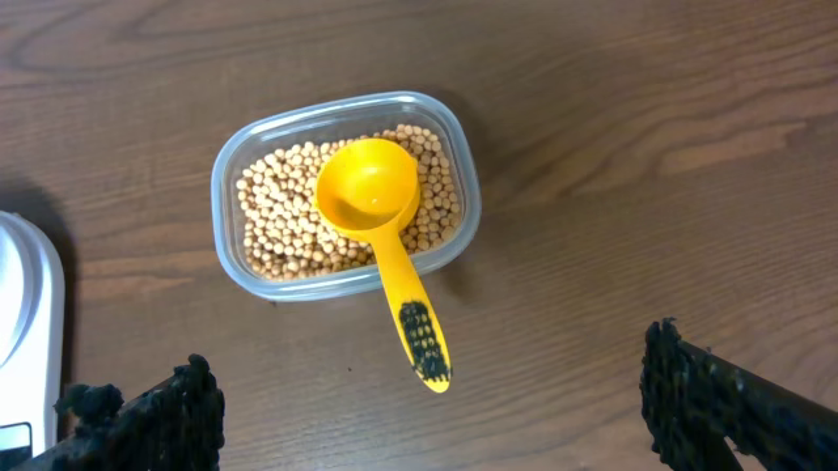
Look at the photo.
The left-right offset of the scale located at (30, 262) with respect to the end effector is 275 mm to the left.
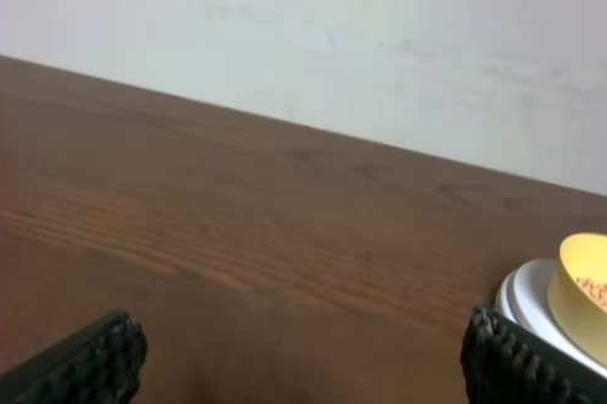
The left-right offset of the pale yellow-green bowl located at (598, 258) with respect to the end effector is 248 mm to the right.
